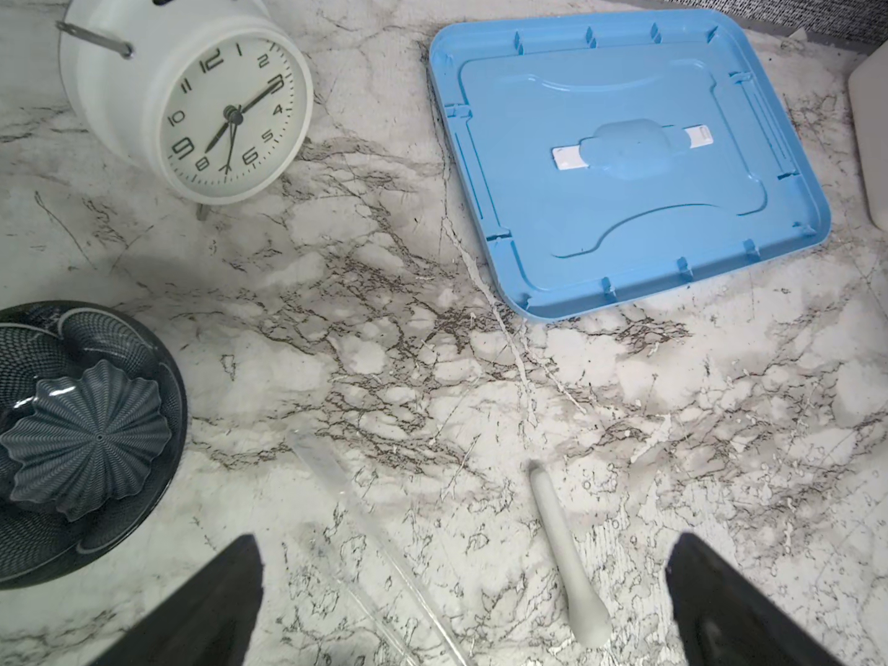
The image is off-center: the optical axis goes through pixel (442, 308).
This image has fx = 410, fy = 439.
How is the white pestle positioned relative to the camera? Give its x, y, z in cm, where the axes are x right, y down, z forward.
Answer:
(6.5, 13.9, 26.2)
